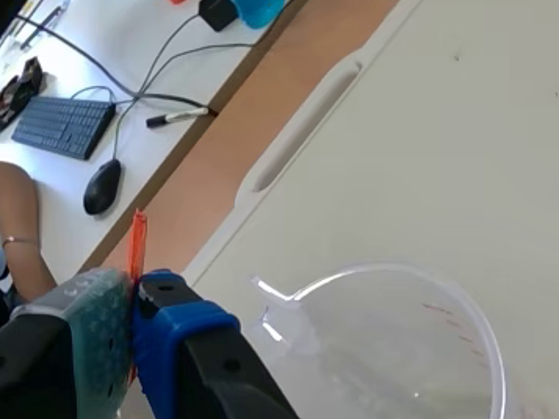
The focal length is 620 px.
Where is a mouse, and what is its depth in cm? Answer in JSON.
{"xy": [105, 183], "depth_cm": 97.7}
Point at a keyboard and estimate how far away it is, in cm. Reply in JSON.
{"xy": [63, 125], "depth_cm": 121.7}
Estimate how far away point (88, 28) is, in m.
1.420
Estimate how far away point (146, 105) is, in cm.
103.6
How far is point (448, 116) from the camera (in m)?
0.319
